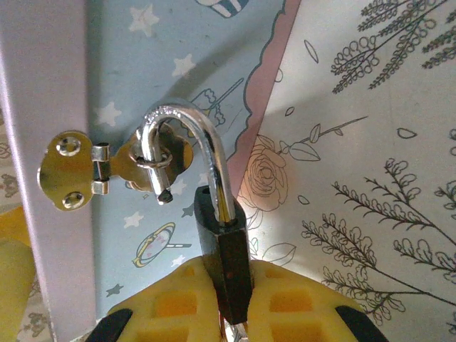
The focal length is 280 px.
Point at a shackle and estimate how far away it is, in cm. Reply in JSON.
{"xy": [155, 159], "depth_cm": 8.1}
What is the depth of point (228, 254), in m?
0.073
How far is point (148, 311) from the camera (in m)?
0.066
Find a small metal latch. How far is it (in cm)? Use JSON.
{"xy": [78, 167], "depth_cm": 7.5}
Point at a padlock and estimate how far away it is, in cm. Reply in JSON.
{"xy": [221, 216], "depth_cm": 7.3}
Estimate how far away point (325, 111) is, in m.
0.082
